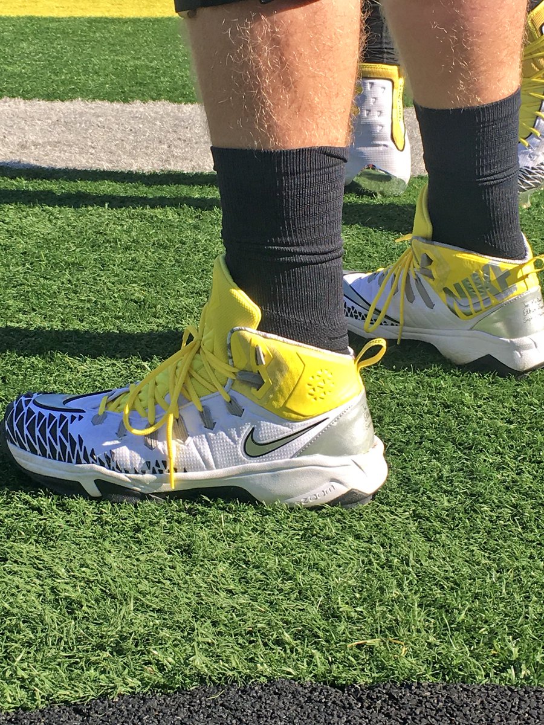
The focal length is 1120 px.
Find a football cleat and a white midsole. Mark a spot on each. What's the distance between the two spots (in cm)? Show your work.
Football cleat: at (380, 131), depth ~ 160.9 cm
White midsole: at (246, 477), depth ~ 85.5 cm
Gap in the image plane ~ 45.3 cm
Depth gap = 160.9 - 85.5 = 75.4 cm
Total distance = sqrt(gap in the image plane**2 + depth gap**2) = sqrt(45.3**2 + 75.4**2) = 88.0 cm
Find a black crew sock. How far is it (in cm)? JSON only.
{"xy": [287, 238], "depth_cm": 79.9}
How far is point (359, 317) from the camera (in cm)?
110.2
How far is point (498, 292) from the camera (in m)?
0.99
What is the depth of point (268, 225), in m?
0.80
